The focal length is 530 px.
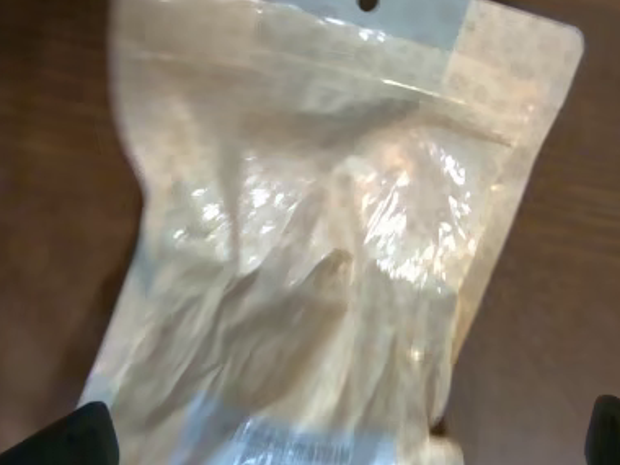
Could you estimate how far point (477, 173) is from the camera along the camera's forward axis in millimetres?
209

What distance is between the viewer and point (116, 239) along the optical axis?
0.716 feet

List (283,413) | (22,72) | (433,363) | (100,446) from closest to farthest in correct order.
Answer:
(100,446) → (283,413) → (433,363) → (22,72)

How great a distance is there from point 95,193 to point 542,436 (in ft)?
0.678

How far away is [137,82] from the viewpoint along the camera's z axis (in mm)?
218

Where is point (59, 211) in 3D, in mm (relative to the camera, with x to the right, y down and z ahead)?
(-99, -8, 219)

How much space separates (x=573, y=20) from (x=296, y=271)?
0.505 feet

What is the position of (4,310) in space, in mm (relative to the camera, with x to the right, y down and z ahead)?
(-121, 31, 220)

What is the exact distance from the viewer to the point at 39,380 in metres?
0.219

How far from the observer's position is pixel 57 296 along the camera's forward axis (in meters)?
0.219

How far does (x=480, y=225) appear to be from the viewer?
0.687 feet

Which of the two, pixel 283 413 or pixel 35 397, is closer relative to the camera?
pixel 283 413

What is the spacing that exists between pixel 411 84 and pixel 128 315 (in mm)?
141

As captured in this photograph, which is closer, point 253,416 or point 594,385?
point 253,416

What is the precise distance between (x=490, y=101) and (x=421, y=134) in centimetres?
3.2

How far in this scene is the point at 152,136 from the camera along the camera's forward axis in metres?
0.215

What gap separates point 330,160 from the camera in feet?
0.686

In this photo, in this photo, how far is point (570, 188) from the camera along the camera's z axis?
0.210 meters

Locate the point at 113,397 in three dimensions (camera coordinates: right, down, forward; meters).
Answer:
(-0.069, 0.058, 0.192)

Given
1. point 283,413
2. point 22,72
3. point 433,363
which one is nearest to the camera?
point 283,413

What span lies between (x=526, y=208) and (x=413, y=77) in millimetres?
70

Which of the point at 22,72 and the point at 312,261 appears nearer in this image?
the point at 312,261

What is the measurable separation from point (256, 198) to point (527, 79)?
0.390 feet
